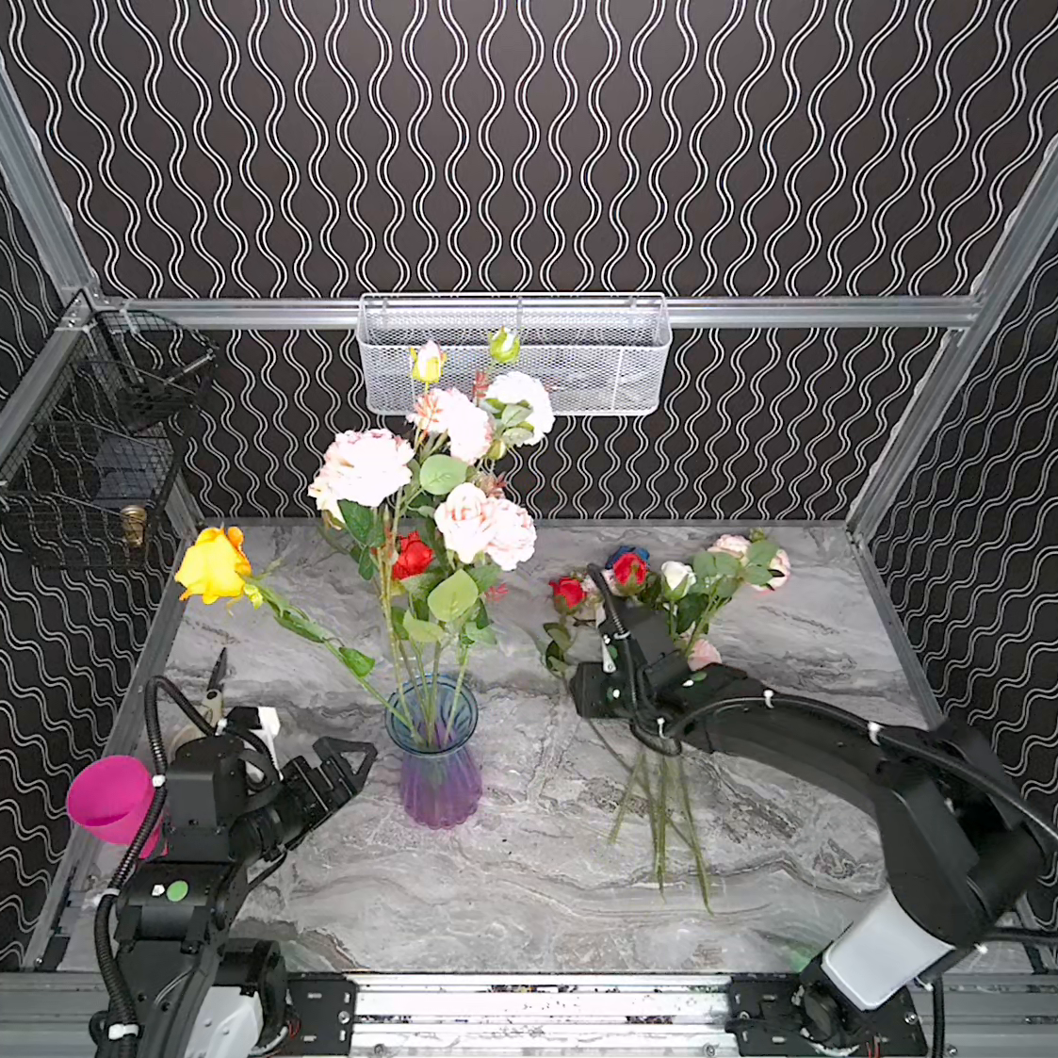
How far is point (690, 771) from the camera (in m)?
0.938
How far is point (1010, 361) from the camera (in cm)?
91.1
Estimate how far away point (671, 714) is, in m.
0.675
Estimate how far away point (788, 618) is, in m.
1.102
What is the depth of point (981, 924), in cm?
45.0
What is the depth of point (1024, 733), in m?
0.869
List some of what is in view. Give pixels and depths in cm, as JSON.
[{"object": "brass padlock", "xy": [135, 514], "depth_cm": 83.4}, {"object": "pink rose spray", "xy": [755, 558], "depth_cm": 106.6}]
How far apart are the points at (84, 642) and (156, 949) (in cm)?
57.6
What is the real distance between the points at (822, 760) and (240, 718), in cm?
54.4
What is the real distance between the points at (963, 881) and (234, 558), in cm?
60.6
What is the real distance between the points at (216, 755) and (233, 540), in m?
0.192
